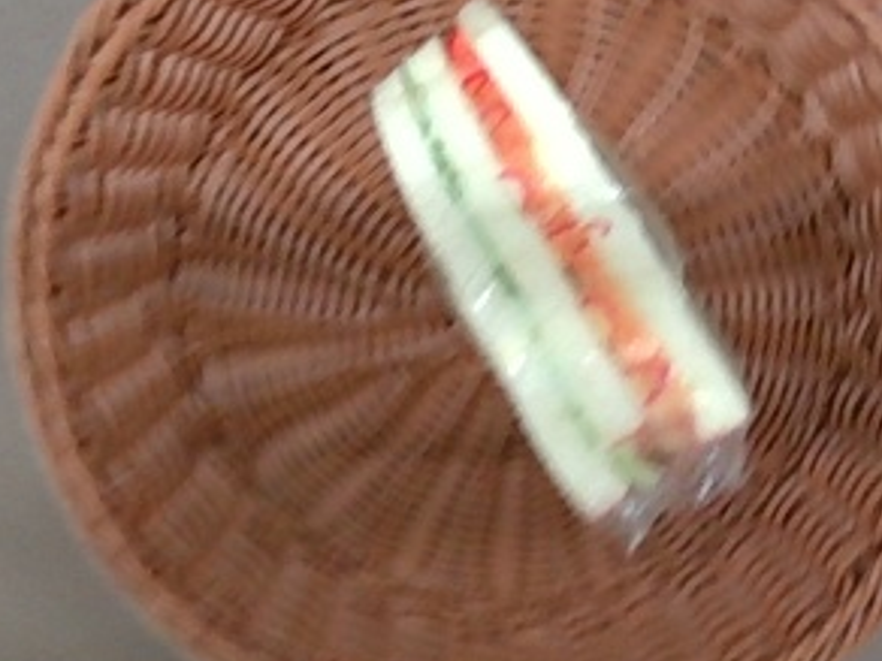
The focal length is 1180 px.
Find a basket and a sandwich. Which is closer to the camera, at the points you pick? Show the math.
Basket: at (218, 399), depth ~ 39.4 cm
Sandwich: at (557, 264), depth ~ 29.1 cm
Comparison: 29.1 < 39.4
Answer: sandwich
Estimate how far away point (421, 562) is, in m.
0.409
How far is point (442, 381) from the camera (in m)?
0.388
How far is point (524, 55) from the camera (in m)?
0.320
